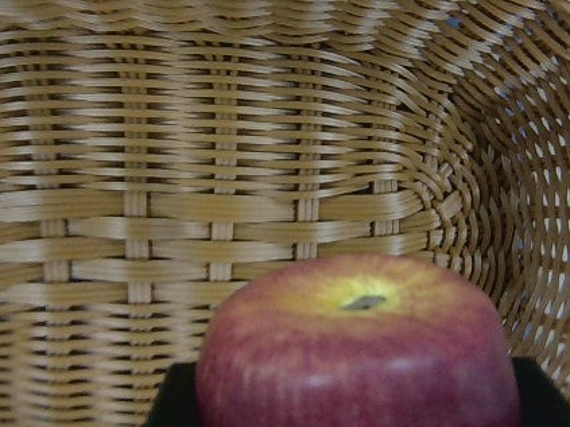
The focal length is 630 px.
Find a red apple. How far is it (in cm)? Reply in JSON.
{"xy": [349, 368], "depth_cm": 12.7}
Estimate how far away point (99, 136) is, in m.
0.23
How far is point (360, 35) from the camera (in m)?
0.24
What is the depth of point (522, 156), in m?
0.26
